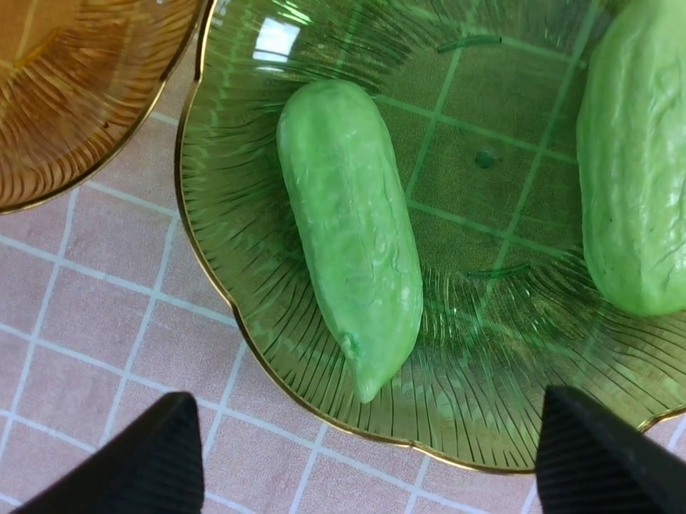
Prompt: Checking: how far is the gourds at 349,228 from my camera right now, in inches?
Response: 9.8 in

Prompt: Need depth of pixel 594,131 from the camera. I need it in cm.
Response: 25.3 cm

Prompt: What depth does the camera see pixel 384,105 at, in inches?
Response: 11.5 in

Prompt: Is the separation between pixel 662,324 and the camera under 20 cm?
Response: no

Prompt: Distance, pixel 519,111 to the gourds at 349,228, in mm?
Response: 100 mm

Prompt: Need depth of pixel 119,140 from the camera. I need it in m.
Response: 0.273 m

